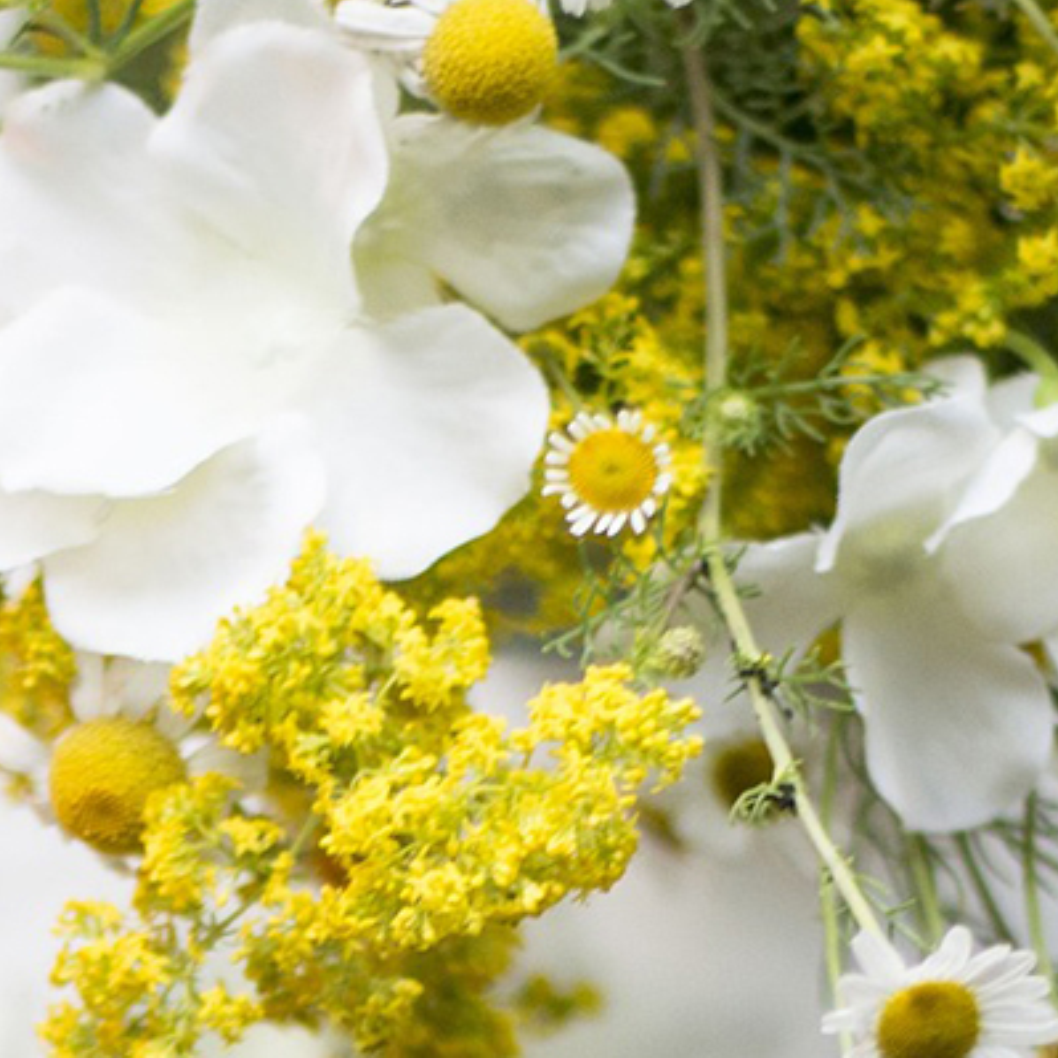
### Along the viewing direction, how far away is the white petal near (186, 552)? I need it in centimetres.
19.1 cm.

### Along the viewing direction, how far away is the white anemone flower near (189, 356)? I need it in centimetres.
19.7 cm.

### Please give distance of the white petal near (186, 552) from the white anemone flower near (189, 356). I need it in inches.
0.5 in.

